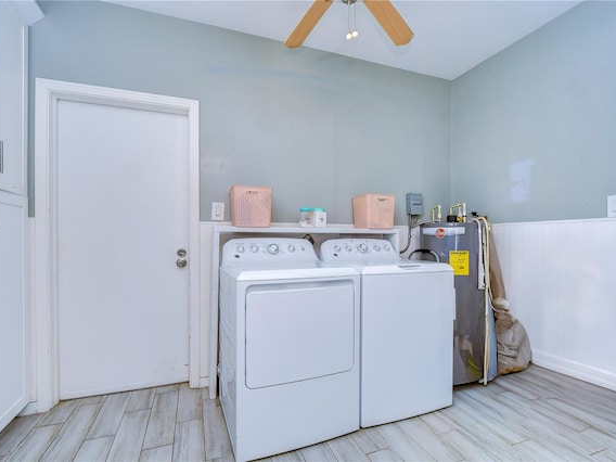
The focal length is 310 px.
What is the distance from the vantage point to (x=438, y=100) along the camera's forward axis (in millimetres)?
2976

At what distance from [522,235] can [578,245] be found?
38 cm

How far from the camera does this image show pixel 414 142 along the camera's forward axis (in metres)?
2.87

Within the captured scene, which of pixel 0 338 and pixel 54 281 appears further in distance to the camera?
pixel 54 281

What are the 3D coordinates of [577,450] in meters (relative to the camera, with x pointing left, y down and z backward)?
(-1.25, 1.02, -1.41)

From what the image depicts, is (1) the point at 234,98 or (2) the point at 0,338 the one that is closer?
(2) the point at 0,338

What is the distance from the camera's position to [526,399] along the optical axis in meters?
1.87

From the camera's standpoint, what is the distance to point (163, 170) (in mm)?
2187

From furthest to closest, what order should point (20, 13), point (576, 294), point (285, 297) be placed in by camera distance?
point (576, 294) → point (20, 13) → point (285, 297)

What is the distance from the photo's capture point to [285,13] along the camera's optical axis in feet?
6.82

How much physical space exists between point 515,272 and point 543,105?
1.29 metres

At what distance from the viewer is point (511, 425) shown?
1.61 m

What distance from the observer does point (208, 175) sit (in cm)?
220

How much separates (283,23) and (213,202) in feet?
4.45

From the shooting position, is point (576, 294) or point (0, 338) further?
point (576, 294)

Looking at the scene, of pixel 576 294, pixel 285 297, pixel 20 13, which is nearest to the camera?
pixel 285 297

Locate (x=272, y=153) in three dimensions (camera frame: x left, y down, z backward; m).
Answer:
(0.27, -0.59, -2.37)

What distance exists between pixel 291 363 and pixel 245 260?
714 millimetres

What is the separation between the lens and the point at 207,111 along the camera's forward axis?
2208 mm

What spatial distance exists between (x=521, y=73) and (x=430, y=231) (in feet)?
4.81

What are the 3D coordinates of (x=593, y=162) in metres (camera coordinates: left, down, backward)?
(-1.86, -0.45, -1.98)

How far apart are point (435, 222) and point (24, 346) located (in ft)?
8.70

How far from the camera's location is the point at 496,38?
238cm
